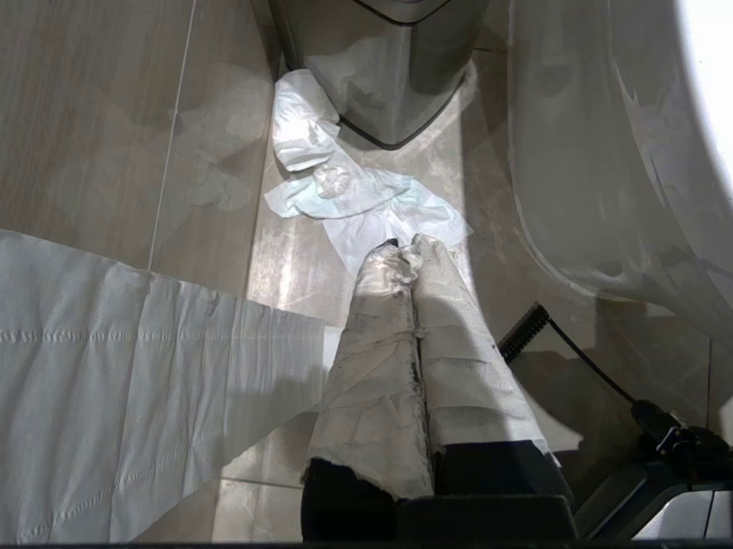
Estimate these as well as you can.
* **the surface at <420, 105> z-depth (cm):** 63.2
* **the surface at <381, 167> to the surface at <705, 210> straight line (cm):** 48.7
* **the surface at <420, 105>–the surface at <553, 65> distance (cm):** 16.7
